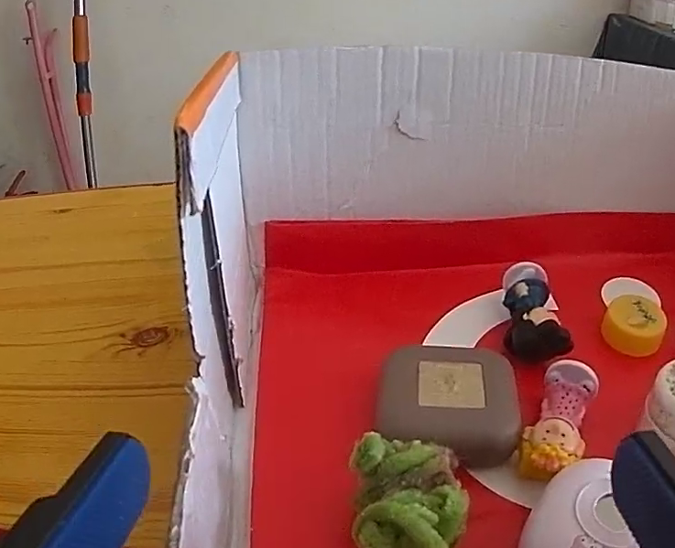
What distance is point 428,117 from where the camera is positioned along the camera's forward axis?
241 millimetres

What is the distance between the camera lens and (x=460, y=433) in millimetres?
167

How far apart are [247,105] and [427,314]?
0.119 meters

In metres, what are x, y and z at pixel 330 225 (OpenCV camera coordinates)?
(-0.003, -0.022, 0.256)

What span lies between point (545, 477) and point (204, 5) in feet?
3.744

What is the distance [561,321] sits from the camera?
241 mm

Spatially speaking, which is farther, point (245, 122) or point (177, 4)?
point (177, 4)

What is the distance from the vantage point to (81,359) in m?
0.232

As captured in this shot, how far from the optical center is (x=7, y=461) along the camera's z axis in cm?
18.1

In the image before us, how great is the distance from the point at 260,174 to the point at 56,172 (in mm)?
1198

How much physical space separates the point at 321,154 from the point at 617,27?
1.116 meters

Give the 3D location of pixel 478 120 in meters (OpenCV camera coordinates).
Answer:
(0.063, -0.070, 0.243)

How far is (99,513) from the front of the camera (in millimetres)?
86

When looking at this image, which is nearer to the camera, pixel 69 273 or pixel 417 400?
pixel 417 400

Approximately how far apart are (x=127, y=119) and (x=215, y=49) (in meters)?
0.258

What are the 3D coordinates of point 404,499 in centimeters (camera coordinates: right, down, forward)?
(1.7, 5.8, 13.5)

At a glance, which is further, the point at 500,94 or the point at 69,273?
the point at 69,273

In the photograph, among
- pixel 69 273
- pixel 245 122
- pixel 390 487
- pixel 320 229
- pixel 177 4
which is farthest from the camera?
pixel 177 4

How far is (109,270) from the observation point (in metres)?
0.290

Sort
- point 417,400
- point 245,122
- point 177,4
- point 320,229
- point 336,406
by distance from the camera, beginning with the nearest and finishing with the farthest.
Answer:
1. point 417,400
2. point 336,406
3. point 245,122
4. point 320,229
5. point 177,4

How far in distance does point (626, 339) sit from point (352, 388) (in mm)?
120

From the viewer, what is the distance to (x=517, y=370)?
0.703 feet

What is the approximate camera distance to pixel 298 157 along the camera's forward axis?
244 millimetres
